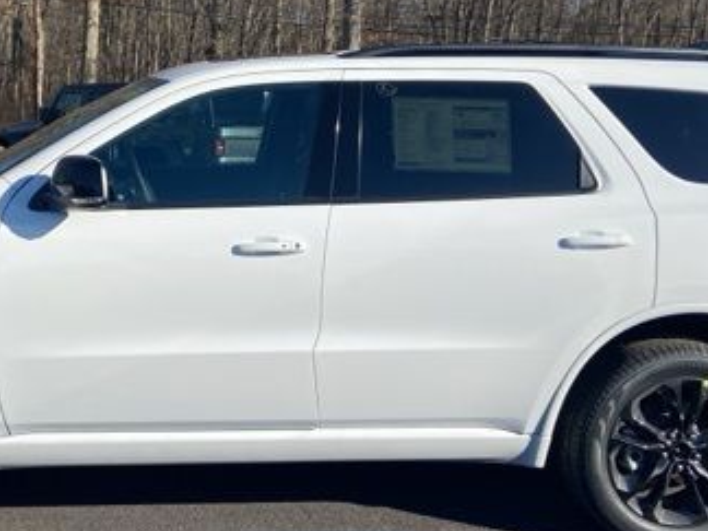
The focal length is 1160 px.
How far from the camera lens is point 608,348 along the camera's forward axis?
4470 mm

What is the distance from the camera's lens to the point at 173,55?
5839cm

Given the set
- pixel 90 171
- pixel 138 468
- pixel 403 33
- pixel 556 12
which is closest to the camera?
pixel 90 171

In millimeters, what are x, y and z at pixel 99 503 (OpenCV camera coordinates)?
(-1022, 956, 4634)

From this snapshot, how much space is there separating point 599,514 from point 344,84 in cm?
185

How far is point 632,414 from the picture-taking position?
14.5ft

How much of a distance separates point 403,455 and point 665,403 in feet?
3.28

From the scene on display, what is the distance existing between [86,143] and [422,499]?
2024mm

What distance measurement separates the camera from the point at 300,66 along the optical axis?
4364mm

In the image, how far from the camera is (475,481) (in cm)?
514

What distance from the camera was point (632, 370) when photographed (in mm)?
4381

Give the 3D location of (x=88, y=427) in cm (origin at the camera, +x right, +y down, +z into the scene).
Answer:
(-95, 58, 412)

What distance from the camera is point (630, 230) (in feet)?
14.3

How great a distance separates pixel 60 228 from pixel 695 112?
8.00 feet

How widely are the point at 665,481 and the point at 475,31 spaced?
159ft

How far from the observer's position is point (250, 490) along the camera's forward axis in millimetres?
4868

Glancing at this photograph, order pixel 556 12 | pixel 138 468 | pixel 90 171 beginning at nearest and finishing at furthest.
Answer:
pixel 90 171 < pixel 138 468 < pixel 556 12

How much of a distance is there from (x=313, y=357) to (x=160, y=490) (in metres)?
1.10

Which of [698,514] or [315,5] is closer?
[698,514]

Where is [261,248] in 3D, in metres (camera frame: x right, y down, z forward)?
(-0.33, -0.06, 4.09)

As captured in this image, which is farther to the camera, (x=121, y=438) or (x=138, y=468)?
(x=138, y=468)

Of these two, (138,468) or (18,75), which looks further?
(18,75)

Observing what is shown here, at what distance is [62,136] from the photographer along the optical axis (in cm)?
421
